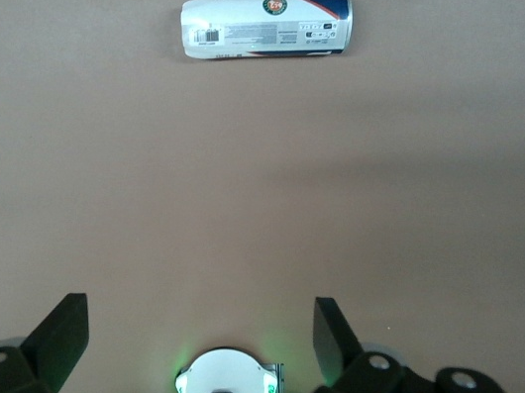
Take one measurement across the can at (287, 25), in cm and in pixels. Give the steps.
Physical size ≈ 20.8 cm
Endpoints: (182, 29), (352, 23)
Apparent size = √((352 - 182)² + (29 - 23)²) = 170 px
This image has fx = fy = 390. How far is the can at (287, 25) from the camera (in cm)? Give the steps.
Depth = focal length × physical size / apparent size = 390 × 20.8 / 170 = 47.7 cm
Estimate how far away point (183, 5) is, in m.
0.489
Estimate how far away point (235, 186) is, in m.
0.609
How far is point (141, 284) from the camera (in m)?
0.669
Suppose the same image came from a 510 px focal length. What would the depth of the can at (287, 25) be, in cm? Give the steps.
Depth = focal length × physical size / apparent size = 510 × 20.8 / 170 = 62.4 cm
